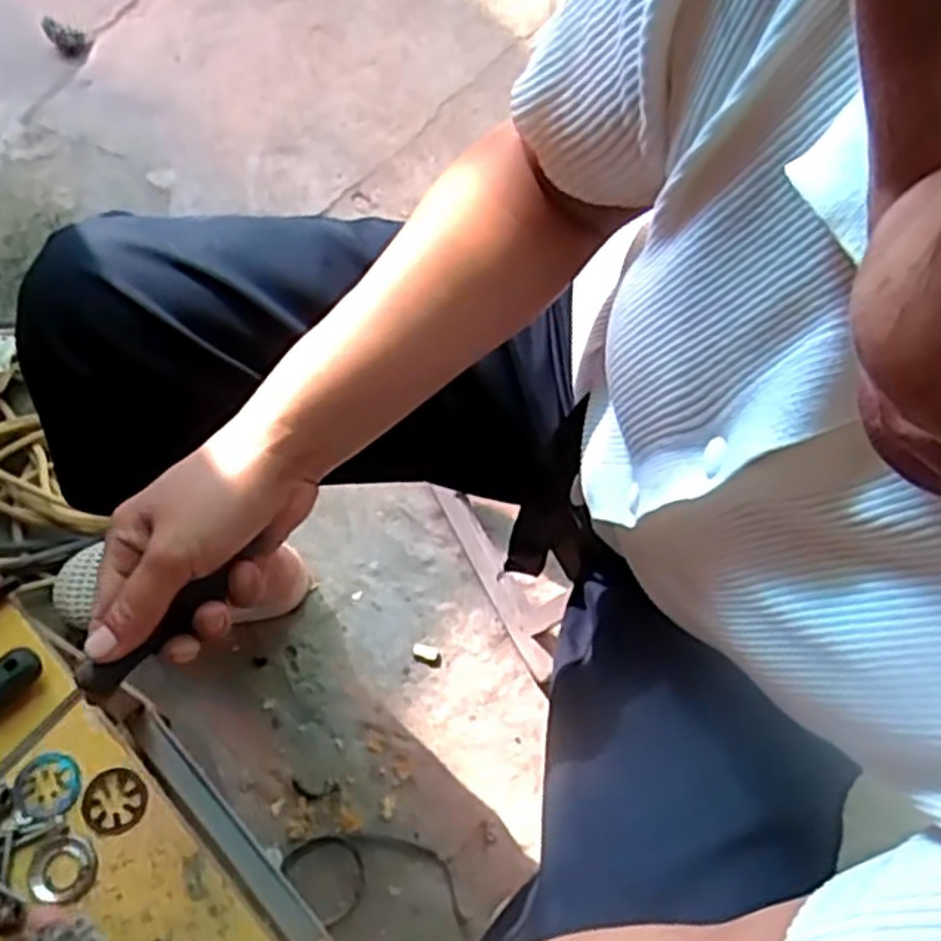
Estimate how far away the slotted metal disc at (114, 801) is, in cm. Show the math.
Edge pixels: (114, 767), (114, 836)
True span: about 3.6 cm
Span in the image = 836 - 767 = 69 px
Focal length: about 860 px
Distance = focal length * true span / span in the image = 860 * 3.6 / 69 = 44.9 cm
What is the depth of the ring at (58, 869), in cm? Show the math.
Edge pixels: (28, 869), (98, 869)
True span: about 3.5 cm
Span in the image = 98 - 28 = 70 px
Distance = focal length * true span / span in the image = 860 * 3.5 / 70 = 43.0 cm
